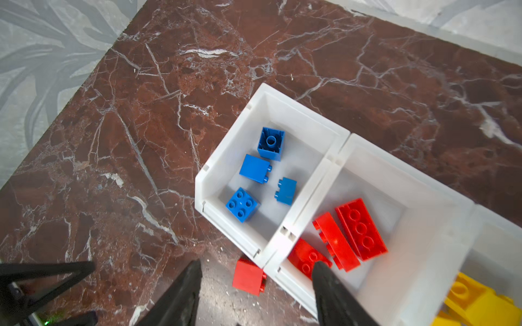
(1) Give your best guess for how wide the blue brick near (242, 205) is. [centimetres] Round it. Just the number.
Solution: 3
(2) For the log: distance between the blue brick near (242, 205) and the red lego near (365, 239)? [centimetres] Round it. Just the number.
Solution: 16
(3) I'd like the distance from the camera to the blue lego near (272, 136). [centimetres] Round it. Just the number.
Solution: 26
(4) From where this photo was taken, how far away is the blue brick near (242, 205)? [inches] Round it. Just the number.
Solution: 10
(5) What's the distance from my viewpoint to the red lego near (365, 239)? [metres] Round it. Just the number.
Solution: 0.23
